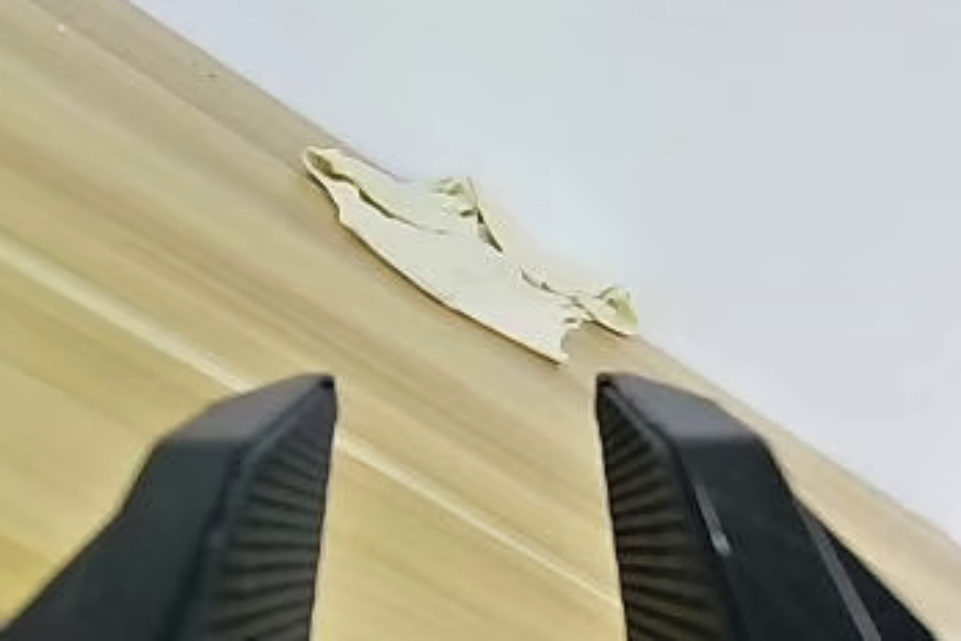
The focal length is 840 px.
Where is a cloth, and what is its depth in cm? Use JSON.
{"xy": [437, 233], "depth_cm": 57.3}
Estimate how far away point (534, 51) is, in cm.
57.2
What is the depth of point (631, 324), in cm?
65.5
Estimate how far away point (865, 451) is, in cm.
70.8
